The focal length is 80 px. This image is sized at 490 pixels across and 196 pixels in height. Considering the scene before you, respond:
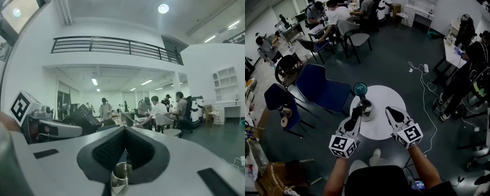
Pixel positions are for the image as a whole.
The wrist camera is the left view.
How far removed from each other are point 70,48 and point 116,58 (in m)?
2.058

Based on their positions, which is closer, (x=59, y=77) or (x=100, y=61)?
(x=100, y=61)

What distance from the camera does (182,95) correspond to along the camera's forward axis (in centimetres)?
224.7

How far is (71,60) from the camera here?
7.394ft

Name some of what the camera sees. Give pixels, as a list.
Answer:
- kettle [120, 174]

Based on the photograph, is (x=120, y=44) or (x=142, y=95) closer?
(x=120, y=44)

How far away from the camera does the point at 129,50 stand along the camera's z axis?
9.360 ft

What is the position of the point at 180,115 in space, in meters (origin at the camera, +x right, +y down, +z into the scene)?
(1.904, 0.605, 2.158)

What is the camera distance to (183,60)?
349.0 centimetres

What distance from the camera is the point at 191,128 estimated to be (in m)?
2.113

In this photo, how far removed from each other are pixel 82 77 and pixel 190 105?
520.3 centimetres

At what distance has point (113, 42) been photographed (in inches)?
109.00

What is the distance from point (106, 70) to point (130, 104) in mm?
4324

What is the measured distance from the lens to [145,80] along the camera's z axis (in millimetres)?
4931

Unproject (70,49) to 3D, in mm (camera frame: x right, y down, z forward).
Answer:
(-2234, -1954, 2462)

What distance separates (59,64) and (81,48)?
44.59 inches

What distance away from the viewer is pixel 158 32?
3.565 m

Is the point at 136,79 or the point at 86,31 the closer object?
the point at 86,31
